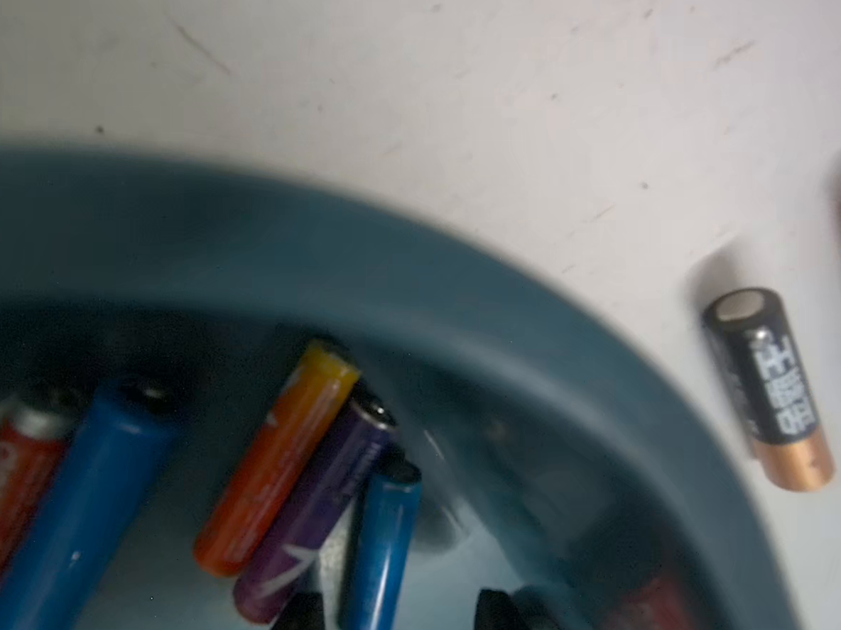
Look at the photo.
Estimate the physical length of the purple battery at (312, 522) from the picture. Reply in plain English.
It's 0.046 m long.
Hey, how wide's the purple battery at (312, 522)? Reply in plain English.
The purple battery at (312, 522): about 0.010 m.
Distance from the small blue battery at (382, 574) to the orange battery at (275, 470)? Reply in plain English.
Approximately 0.030 m.
